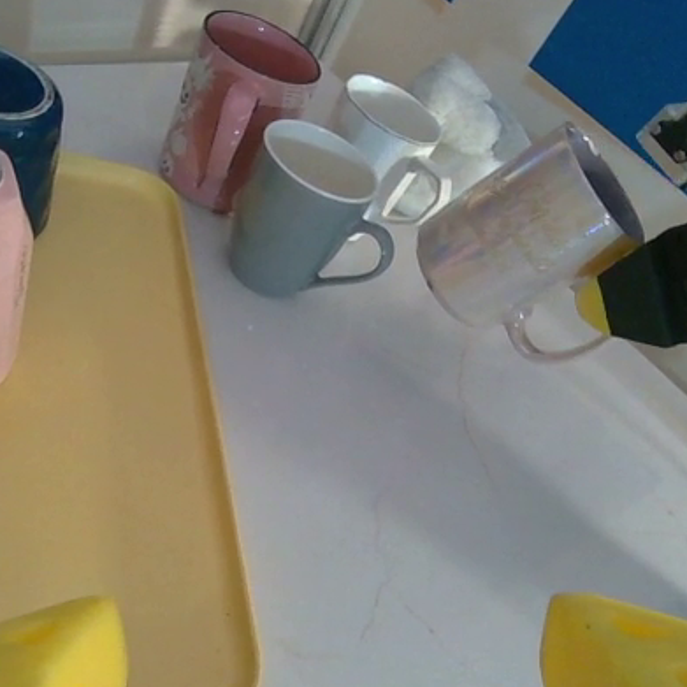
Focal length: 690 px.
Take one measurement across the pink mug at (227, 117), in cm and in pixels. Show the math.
Real size: about 13.9 cm
Edges: (188, 197), (273, 25)
Apparent size = sqrt((273 - 188)^2 + (197 - 25)^2) = 192 px
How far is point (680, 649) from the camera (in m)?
0.072
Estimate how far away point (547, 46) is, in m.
0.699
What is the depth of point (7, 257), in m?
0.296
